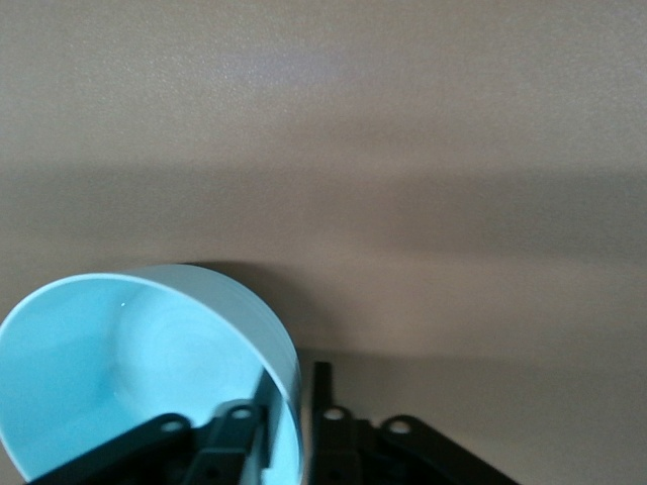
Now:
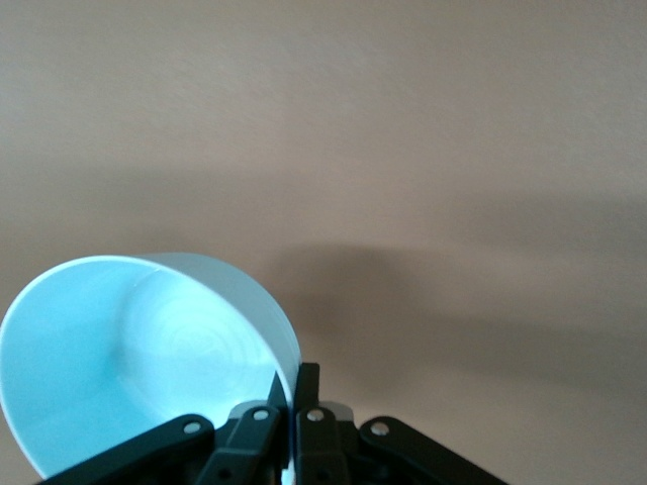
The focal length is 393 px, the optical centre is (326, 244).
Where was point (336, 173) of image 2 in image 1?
[145, 60]
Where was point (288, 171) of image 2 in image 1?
[72, 64]
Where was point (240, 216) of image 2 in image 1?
[13, 150]
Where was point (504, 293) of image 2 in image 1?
[434, 242]
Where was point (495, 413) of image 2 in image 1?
hidden
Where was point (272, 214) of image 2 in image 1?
[60, 142]
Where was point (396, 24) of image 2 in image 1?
out of view
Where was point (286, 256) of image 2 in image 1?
[93, 209]
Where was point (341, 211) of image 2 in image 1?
[163, 126]
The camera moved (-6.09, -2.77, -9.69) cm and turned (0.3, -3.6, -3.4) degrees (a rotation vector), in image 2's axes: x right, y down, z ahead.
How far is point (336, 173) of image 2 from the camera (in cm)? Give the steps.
In image 1: (145, 60)
Lens distortion: small
Corrected for the turn = (145, 60) rotated by (-0.3, 3.6, 3.4) degrees = (185, 58)
Disparity in x = 185 − 336 = -151 px
Pixels from centre = 185 − 326 = -141 px
Depth = (focal length × move right − pixels from centre × move ahead) ÷ disparity = (393 × (-6.09) − (-141) × (-9.69)) ÷ (-151) = (-2393.37 − 1366.29) ÷ (-151) = -3759.66 ÷ (-151) = 24.9 cm
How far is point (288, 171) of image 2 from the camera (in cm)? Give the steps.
In image 1: (72, 64)
Lens distortion: small
Corrected for the turn = (72, 64) rotated by (-0.3, 3.6, 3.4) degrees = (117, 60)
Disparity in x = 117 − 288 = -171 px
Pixels from centre = 117 − 326 = -209 px
Depth = (focal length × move right − pixels from centre × move ahead) ÷ disparity = (393 × (-6.09) − (-209) × (-9.69)) ÷ (-171) = (-2393.37 − 2025.21) ÷ (-171) = -4418.58 ÷ (-171) = 25.8 cm
